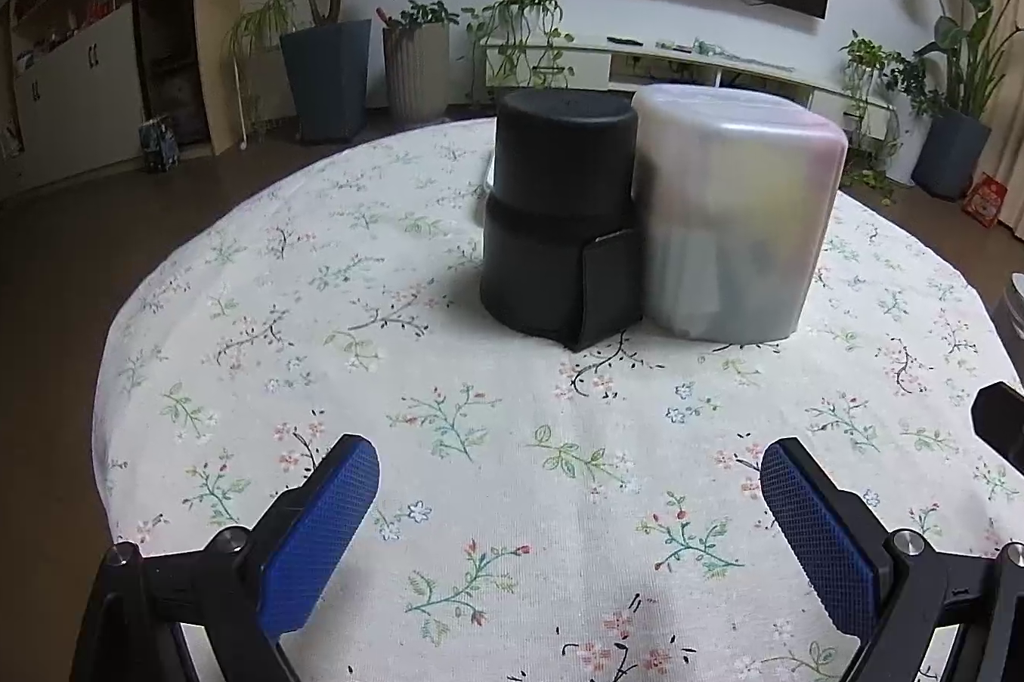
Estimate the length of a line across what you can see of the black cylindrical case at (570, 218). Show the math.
Physical size ≈ 7.6 cm
Edges: (484, 215), (637, 221)
Apparent size = √((637 - 484)² + (221 - 215)²) = 153 px
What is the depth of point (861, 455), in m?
0.190
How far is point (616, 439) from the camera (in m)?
0.196
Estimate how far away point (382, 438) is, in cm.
18.6
